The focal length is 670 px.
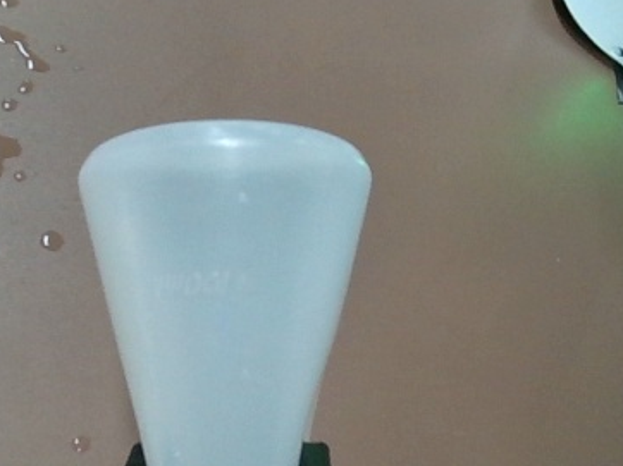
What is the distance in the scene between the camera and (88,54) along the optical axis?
1.231 ft

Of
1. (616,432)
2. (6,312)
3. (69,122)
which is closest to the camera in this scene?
(6,312)

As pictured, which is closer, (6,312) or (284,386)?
(284,386)

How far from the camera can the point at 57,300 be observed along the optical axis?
325 mm

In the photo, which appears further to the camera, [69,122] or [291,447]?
[69,122]

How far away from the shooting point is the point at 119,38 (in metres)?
0.39

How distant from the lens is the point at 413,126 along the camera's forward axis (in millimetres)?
455

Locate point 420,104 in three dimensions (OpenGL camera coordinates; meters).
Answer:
(0.075, 0.089, -0.465)

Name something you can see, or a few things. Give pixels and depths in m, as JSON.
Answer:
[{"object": "whitish translucent squeeze bottle", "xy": [224, 277], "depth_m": 0.132}]

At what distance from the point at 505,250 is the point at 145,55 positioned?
262 mm

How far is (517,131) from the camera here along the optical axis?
492 millimetres

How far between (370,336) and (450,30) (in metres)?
0.25

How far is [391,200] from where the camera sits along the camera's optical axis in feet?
1.40

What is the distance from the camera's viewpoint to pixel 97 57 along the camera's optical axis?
0.38m

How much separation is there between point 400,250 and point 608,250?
0.17 metres

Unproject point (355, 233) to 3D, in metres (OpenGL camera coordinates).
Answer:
(0.009, 0.000, -0.147)

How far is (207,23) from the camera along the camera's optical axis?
16.37 inches

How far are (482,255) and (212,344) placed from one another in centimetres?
33.7
